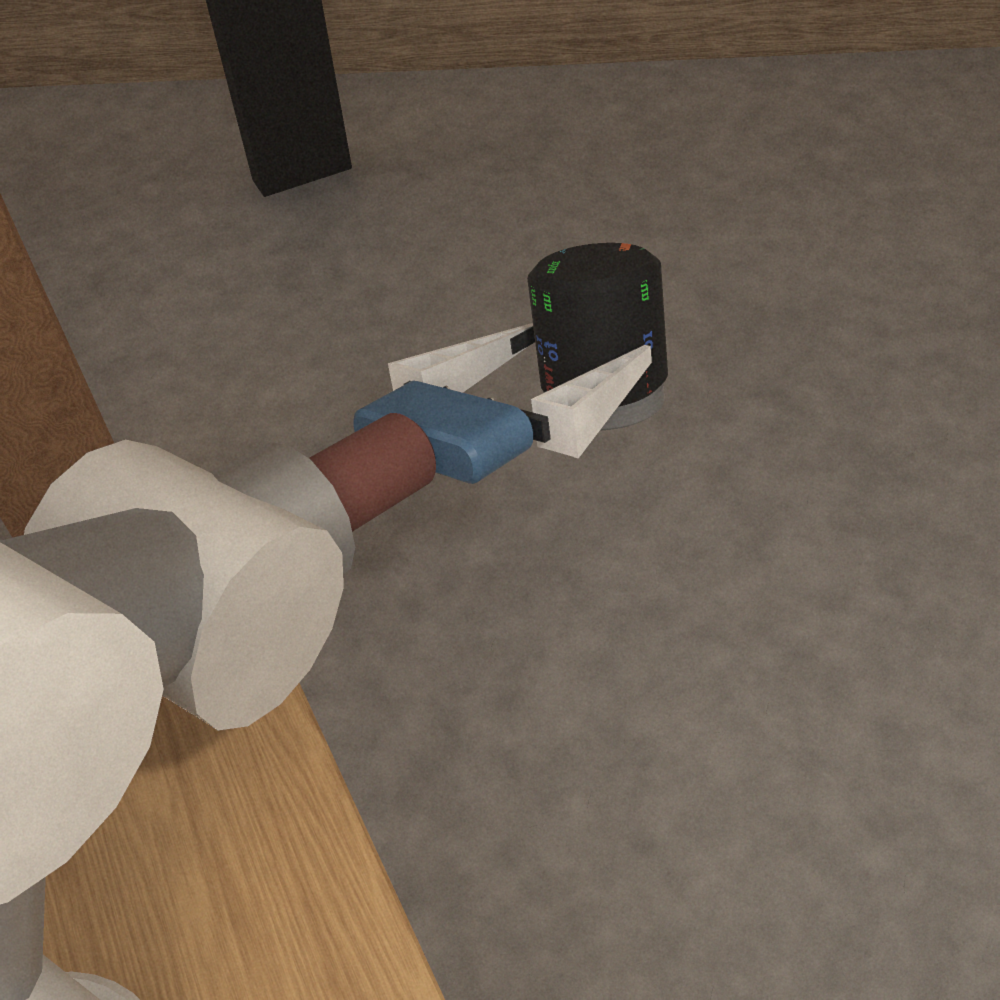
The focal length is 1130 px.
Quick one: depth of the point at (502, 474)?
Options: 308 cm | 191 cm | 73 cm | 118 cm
191 cm
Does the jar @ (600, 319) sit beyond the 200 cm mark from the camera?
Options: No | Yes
No
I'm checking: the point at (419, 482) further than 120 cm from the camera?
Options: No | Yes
No
